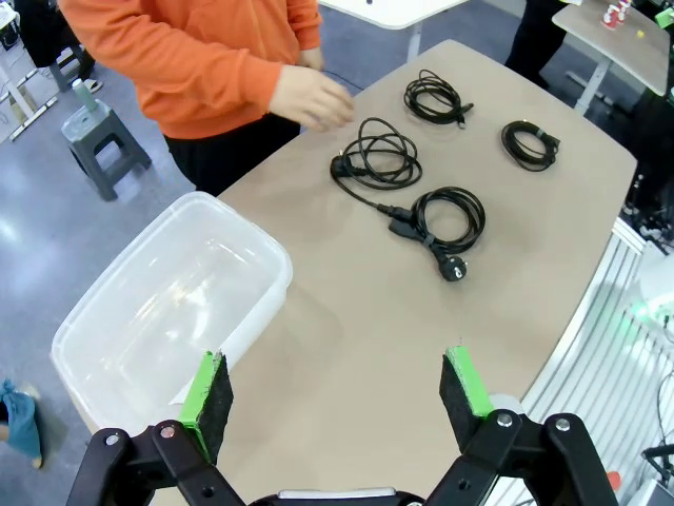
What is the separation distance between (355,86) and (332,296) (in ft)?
6.14

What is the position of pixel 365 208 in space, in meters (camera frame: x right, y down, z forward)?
(0.052, -0.088, 0.644)

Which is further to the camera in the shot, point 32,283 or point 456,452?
point 32,283

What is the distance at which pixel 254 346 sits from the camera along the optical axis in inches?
21.28

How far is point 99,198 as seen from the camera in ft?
5.89

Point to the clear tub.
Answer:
(169,306)

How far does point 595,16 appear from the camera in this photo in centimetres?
130.0

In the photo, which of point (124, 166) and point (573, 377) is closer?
point (573, 377)

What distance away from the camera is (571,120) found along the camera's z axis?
762 mm

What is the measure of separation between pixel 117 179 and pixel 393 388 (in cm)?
186.8

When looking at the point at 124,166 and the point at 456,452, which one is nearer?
the point at 456,452

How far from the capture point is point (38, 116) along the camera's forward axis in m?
2.19

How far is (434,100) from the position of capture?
2.541 feet

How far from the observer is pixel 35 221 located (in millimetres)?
1751

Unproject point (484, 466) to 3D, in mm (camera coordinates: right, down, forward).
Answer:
(36, 50, 78)

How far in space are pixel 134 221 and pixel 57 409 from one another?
3.254ft

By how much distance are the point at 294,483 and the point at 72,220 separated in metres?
1.96

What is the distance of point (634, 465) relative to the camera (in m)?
0.54
